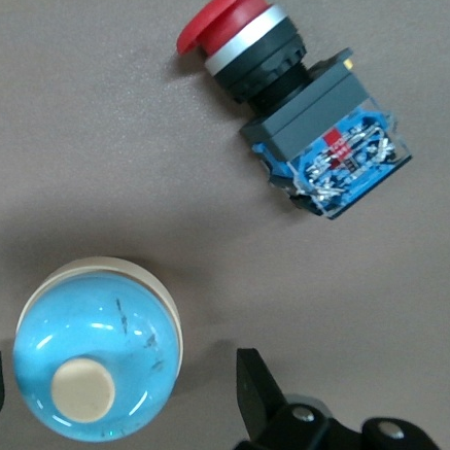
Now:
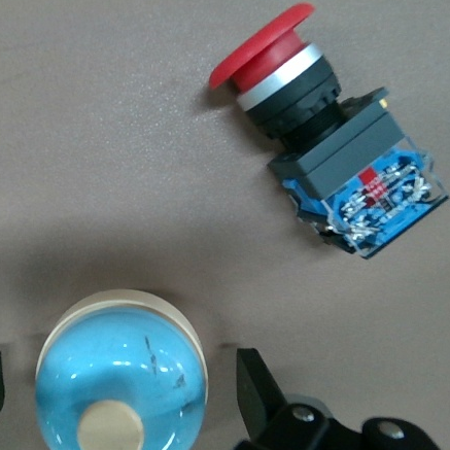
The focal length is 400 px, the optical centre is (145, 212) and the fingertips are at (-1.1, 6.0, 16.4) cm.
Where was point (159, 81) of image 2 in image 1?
[130, 49]
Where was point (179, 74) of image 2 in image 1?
[150, 42]
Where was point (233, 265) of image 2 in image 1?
[208, 231]
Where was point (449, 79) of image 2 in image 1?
[420, 41]
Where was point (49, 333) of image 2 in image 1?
[27, 300]
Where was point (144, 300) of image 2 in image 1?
[119, 266]
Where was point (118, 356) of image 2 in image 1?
[90, 318]
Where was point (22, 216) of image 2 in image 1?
out of view
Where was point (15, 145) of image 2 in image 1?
out of view
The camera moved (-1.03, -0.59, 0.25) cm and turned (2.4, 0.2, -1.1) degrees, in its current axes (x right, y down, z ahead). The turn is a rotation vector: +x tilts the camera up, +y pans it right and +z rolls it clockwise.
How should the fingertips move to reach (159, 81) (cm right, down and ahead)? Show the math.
Match in image 1: (130, 49)
Lens distortion: small
Corrected for the turn = (130, 49) rotated by (-2.4, -0.2, 1.1) degrees = (132, 68)
Parallax in x = 132 - 159 = -27 px
Pixels from centre = 132 - 145 = -13 px
Depth = (focal length × move right - pixels from centre × move ahead) / parallax = (400 × (-1.03) - (-13) × 0.25) / (-27) = (-412 - (-3.25)) / (-27) = -408.75 / (-27) = 15.1 cm
Right of the camera = (x - centre x) × depth / focal length = (159 - 145) × 15.1 / 400 = 0.5 cm
Down from the camera = (y - centre y) × depth / focal length = (81 - 212) × 15.1 / 400 = -4.9 cm
From the fingertips = (right, down, depth) - fingertips = (0.5, -4.9, 15.1) - (-1.1, 6.0, 16.4) = (1.6, -10.9, -1.3) cm
Between the fingers? no
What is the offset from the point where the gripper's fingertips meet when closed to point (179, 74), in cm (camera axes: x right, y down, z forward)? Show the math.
Match in image 1: (150, 42)
Lens distortion: small
Corrected for the turn = (150, 42) rotated by (-2.4, -0.2, 1.1) degrees = (152, 62)
Parallax in x = 152 - 179 = -27 px
Pixels from centre = 152 - 145 = 7 px
Depth = (focal length × move right - pixels from centre × move ahead) / parallax = (400 × (-1.03) - 7 × 0.25) / (-27) = (-412 - 1.75) / (-27) = -413.75 / (-27) = 15.3 cm
Right of the camera = (x - centre x) × depth / focal length = (179 - 145) × 15.3 / 400 = 1.3 cm
Down from the camera = (y - centre y) × depth / focal length = (74 - 212) × 15.3 / 400 = -5.3 cm
From the fingertips = (right, down, depth) - fingertips = (1.3, -5.3, 15.3) - (-1.1, 6.0, 16.4) = (2.4, -11.3, -1.1) cm
Between the fingers? no
